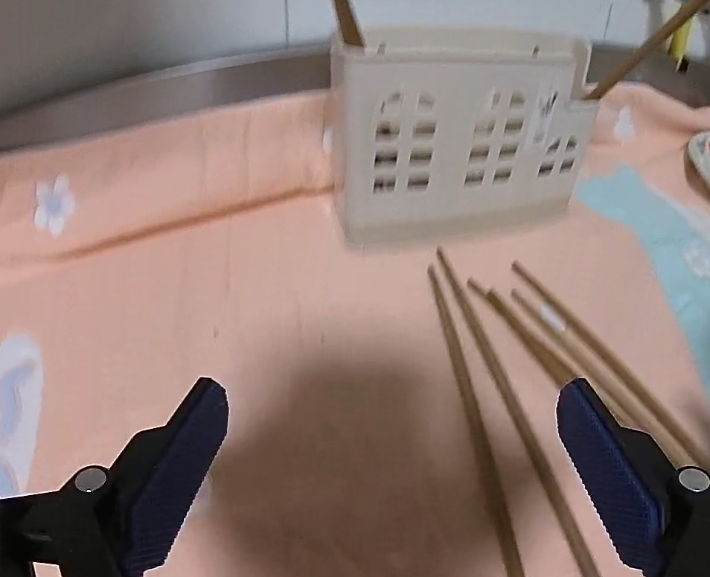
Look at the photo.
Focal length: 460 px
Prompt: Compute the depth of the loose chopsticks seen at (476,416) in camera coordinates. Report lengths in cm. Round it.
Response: 23 cm

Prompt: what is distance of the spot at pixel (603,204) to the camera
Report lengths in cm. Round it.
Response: 37 cm

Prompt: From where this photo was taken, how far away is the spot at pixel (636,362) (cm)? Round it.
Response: 25 cm

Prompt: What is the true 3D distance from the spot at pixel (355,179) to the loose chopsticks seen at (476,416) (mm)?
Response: 159 mm

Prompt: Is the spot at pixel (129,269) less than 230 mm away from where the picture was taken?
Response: no

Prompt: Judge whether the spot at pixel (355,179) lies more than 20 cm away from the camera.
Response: yes

